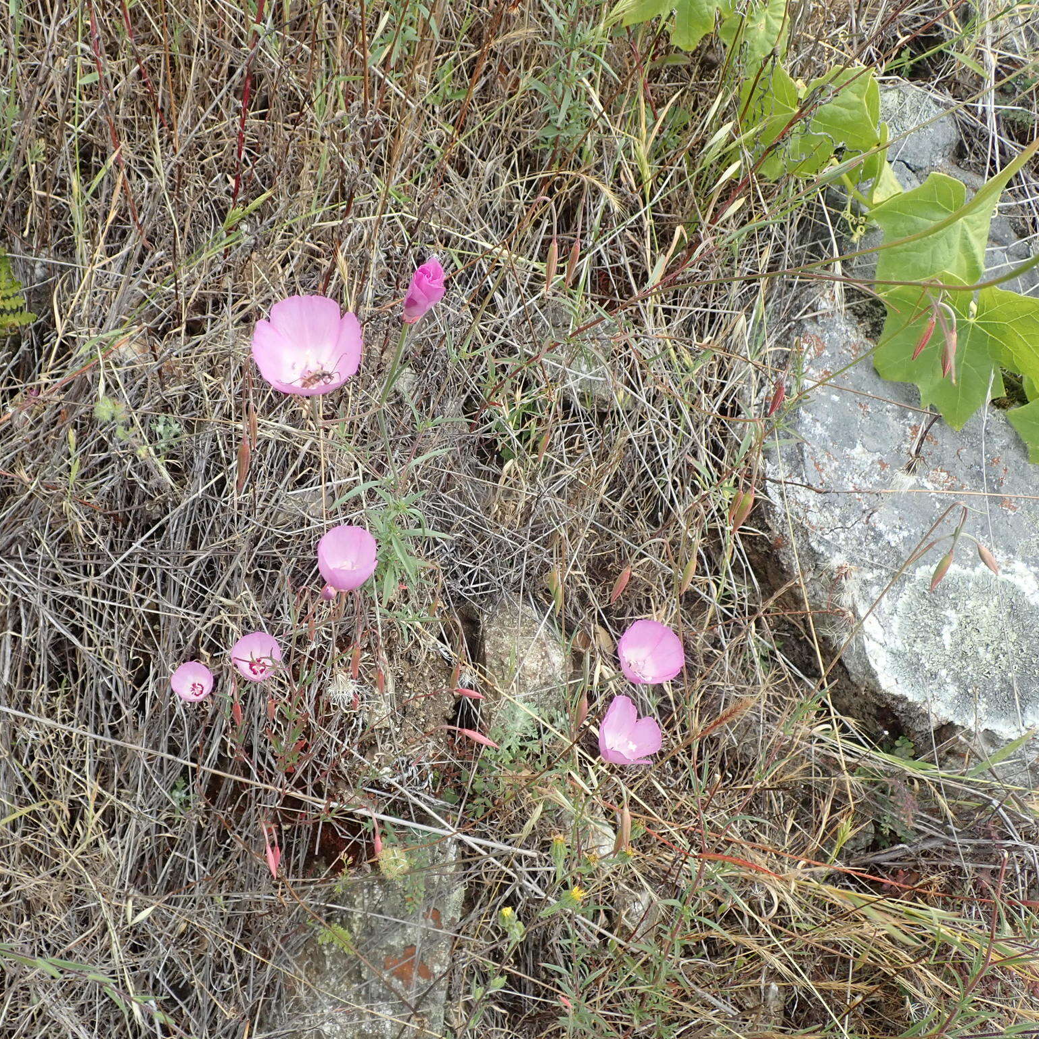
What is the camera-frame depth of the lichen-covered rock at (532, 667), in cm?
59.5
